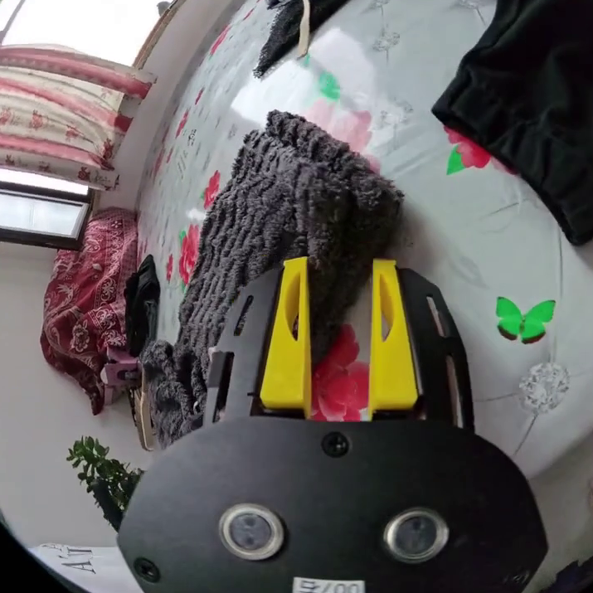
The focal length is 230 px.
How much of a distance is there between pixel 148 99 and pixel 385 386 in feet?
6.257

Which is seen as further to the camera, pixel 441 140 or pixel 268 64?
pixel 268 64

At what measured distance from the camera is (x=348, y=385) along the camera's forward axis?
6.60 inches

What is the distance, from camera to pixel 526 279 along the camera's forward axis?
0.085 metres

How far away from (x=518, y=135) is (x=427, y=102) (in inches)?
3.10

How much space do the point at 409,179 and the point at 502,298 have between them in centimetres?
10.1

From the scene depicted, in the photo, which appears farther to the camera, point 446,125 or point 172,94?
point 172,94

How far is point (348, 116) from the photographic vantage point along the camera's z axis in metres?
0.173

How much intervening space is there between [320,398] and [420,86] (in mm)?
274

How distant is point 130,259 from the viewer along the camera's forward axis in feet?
4.201

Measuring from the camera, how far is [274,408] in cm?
6.7

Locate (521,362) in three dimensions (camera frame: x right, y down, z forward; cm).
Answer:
(12.5, 4.3, 9.1)

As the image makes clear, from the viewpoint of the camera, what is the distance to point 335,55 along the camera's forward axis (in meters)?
0.182

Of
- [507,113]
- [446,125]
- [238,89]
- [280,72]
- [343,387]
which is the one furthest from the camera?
[238,89]

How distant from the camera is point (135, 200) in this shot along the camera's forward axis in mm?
1542

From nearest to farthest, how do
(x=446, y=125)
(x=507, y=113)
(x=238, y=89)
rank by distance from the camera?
1. (x=507, y=113)
2. (x=446, y=125)
3. (x=238, y=89)

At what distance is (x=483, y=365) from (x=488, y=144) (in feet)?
0.433

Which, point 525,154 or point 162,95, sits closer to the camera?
point 525,154

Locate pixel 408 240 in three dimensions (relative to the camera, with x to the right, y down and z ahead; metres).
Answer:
(0.074, -0.036, 0.139)

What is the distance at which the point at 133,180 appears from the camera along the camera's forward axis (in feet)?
4.637

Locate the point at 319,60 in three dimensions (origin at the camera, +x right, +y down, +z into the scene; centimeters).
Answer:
(1.8, -30.1, 20.2)

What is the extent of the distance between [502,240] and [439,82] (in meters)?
0.135

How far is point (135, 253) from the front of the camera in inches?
51.86
